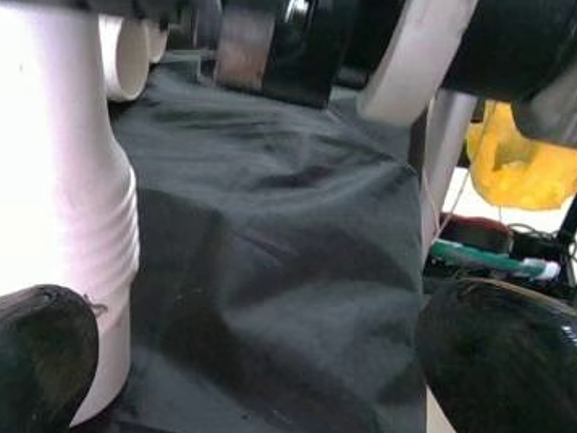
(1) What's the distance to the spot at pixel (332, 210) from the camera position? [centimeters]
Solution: around 30.6cm
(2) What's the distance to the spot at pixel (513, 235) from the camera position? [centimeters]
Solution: around 93.7cm
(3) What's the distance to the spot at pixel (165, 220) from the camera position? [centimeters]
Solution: around 28.5cm
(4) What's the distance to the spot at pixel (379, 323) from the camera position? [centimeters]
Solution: around 25.5cm
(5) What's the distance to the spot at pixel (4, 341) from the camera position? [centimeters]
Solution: around 7.1cm
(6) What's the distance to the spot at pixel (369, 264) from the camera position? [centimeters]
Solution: around 28.2cm
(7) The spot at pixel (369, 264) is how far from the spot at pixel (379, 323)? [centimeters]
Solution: around 3.4cm
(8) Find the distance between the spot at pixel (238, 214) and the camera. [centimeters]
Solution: around 29.6cm
